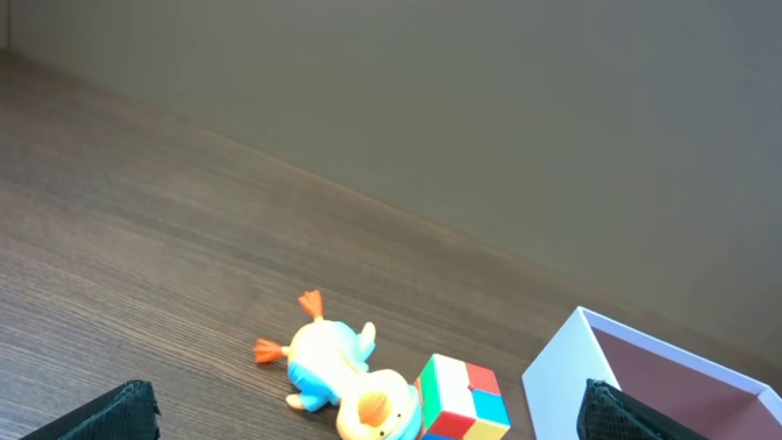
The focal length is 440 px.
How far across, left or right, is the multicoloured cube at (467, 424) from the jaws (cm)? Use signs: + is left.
-6.3
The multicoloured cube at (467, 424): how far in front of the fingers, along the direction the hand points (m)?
0.133
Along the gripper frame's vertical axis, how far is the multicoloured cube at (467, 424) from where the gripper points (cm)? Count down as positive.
15.5
